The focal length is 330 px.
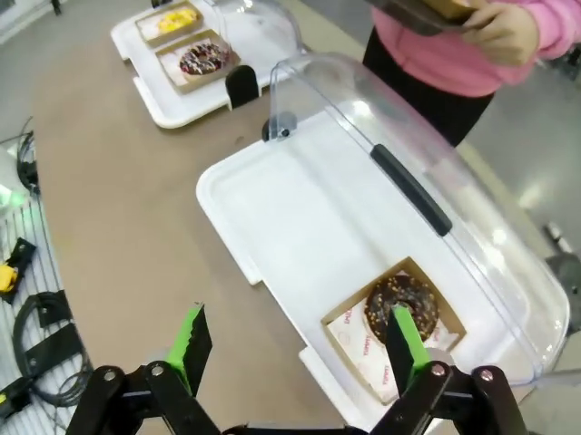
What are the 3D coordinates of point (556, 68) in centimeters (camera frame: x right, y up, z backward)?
(247.3, 146.3, -208.0)

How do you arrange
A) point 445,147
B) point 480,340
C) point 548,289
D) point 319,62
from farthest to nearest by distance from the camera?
point 480,340, point 319,62, point 445,147, point 548,289

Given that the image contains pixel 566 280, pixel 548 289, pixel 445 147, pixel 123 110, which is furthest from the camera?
pixel 566 280

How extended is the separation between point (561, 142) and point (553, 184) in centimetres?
45.5

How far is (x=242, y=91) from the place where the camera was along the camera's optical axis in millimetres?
519

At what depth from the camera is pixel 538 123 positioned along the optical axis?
1.751m

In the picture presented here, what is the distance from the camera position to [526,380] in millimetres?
226

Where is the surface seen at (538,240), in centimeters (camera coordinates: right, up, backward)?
(134.6, -8.6, -143.0)

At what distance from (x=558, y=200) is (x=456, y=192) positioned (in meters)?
1.959

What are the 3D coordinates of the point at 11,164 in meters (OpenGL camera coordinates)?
(-0.710, 0.154, -0.606)

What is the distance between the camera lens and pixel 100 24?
2104mm

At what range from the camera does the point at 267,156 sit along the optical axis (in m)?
0.483

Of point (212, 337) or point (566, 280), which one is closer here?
point (212, 337)

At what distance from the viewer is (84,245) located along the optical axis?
435 millimetres

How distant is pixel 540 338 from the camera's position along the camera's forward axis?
0.704ft

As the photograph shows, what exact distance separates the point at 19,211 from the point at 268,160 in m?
0.652

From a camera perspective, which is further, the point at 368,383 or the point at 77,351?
the point at 77,351

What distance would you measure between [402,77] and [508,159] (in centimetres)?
142.5

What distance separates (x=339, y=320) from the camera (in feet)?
1.299

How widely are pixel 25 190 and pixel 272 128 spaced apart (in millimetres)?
657

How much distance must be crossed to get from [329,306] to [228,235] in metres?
0.158

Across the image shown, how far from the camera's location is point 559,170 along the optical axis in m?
1.616

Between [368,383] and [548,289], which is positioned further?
[368,383]
